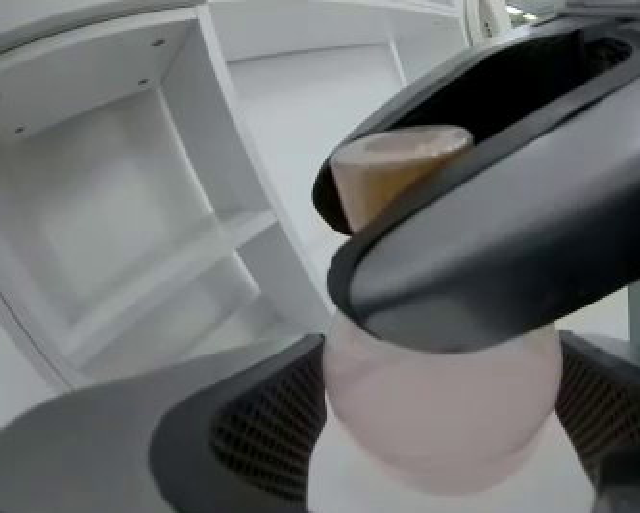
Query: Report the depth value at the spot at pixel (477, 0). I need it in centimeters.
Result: about 108.2 cm
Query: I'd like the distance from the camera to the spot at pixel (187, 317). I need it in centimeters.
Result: about 55.8 cm
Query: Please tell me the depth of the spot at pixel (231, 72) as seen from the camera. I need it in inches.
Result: about 21.1 in
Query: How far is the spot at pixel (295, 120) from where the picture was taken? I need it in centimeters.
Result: about 63.8 cm
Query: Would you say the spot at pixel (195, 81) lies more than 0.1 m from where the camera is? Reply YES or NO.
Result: YES
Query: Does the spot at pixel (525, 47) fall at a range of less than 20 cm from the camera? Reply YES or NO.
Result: YES
